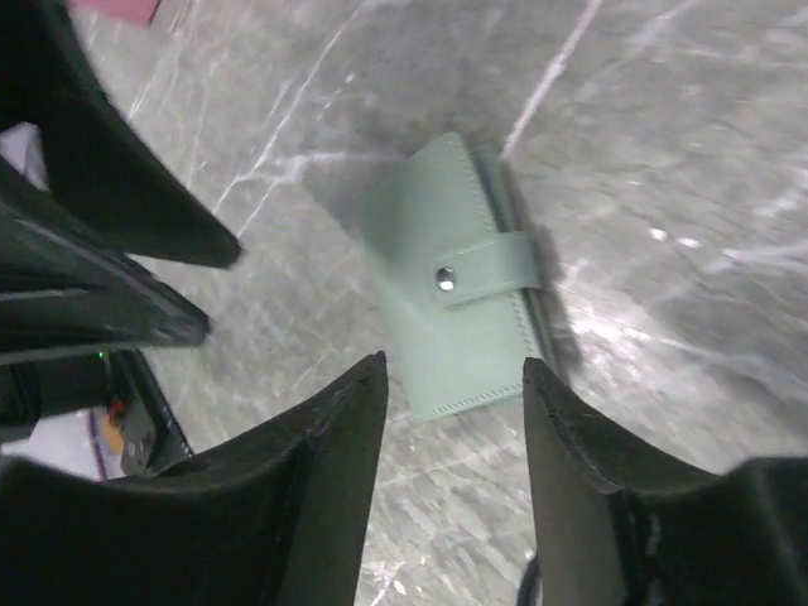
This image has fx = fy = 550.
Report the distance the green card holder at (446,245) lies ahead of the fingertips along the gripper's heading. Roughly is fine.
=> about 8 centimetres
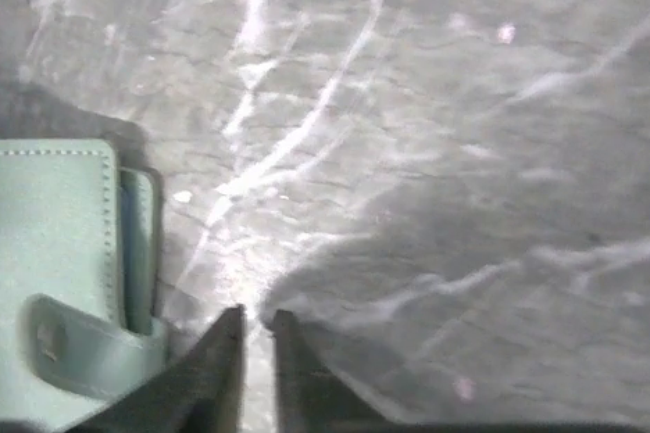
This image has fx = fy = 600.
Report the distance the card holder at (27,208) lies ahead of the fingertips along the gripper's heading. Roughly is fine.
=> about 3 centimetres
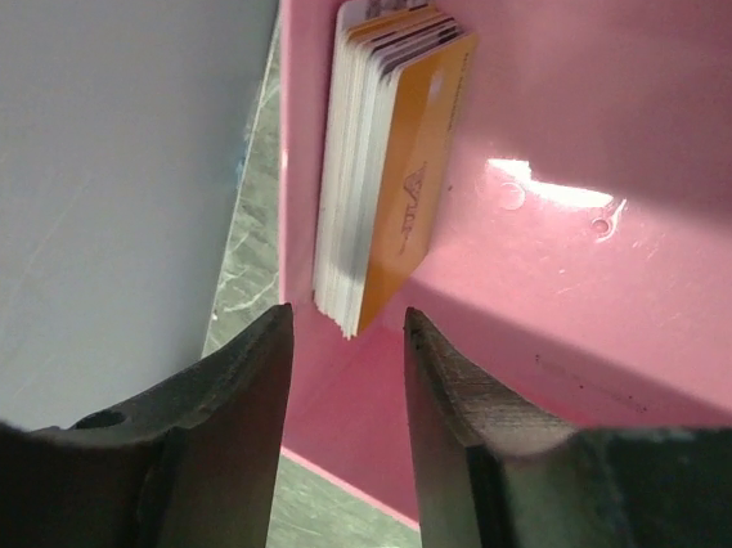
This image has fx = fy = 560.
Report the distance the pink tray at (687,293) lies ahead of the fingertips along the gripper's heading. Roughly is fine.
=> about 2 centimetres
